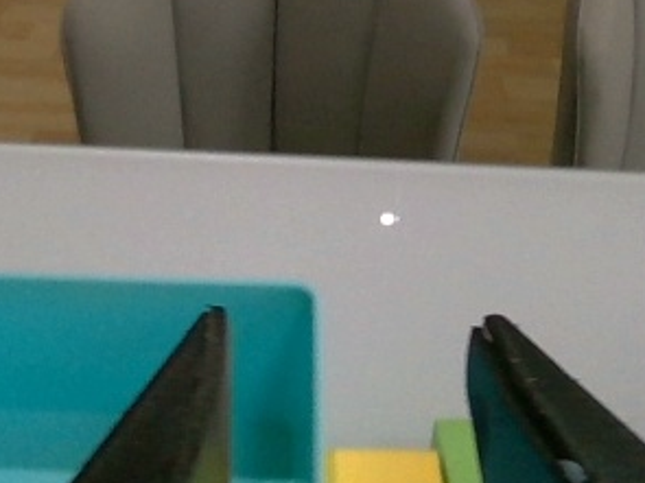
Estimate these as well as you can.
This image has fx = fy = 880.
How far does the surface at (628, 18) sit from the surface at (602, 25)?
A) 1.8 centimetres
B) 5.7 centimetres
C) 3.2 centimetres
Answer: C
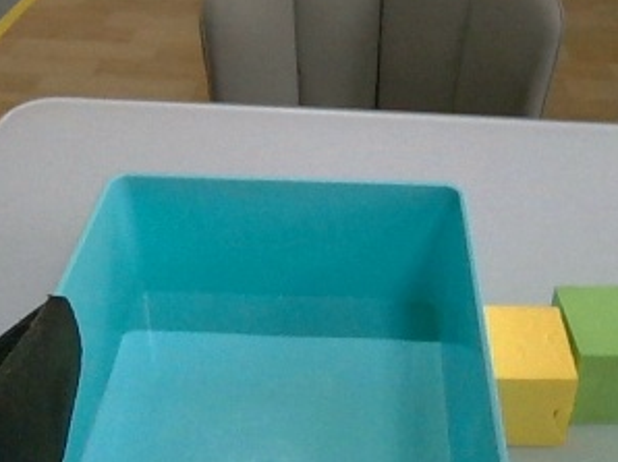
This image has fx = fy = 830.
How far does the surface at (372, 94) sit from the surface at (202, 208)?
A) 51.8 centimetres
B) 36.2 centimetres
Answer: A
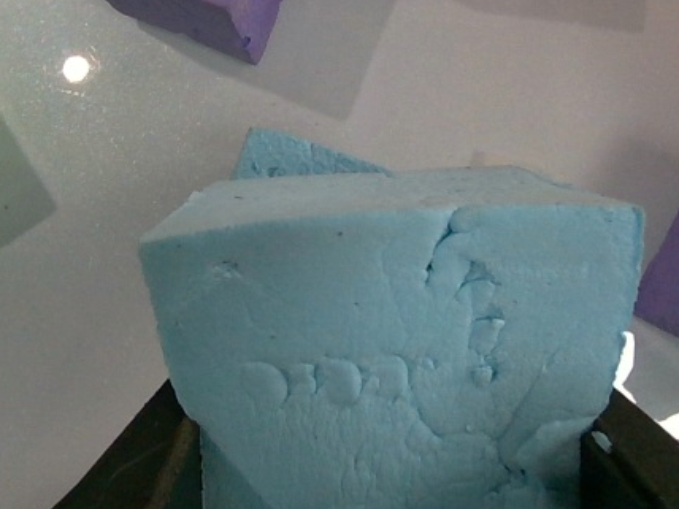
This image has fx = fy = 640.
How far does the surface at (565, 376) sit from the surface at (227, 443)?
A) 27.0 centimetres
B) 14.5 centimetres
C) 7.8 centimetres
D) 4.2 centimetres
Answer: D
